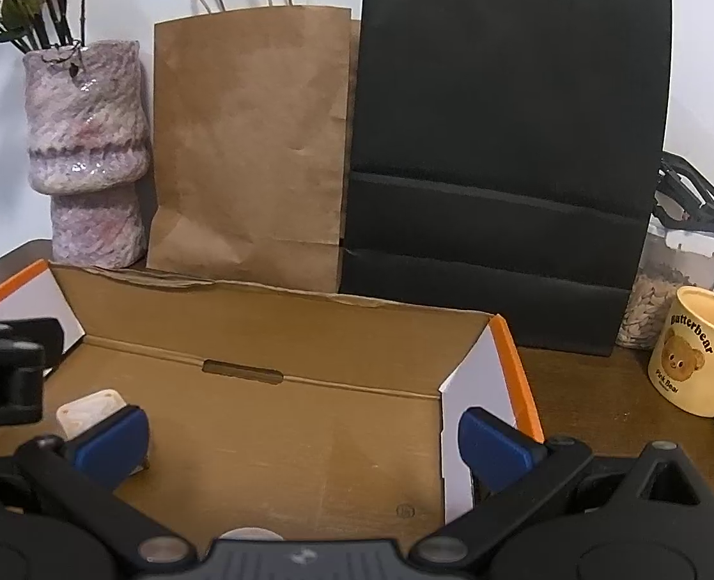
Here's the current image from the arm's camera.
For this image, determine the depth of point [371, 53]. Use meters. Looks like 0.332 meters.
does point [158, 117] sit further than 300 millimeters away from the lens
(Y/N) Y
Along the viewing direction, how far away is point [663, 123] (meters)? I'd say 0.308 meters.
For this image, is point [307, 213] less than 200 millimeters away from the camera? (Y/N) N
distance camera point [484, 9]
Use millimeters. About 307 millimeters.
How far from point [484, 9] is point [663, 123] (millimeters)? The distance is about 168 millimeters.
